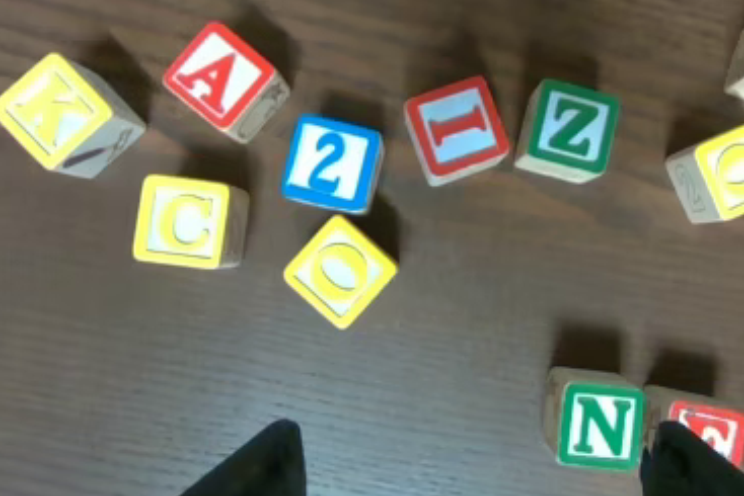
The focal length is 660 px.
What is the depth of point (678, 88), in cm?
27.4
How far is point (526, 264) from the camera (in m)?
0.266
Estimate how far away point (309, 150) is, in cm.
23.1
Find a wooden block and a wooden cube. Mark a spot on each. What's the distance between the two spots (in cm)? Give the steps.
Wooden block: at (224, 77), depth ~ 22.9 cm
Wooden cube: at (191, 223), depth ~ 22.6 cm
Gap across the image ~ 5.2 cm
Depth gap = 22.9 - 22.6 = 0.3 cm
Straight-line distance = sqrt(gap across the image**2 + depth gap**2) = sqrt(5.2**2 + 0.3**2) = 5.2 cm
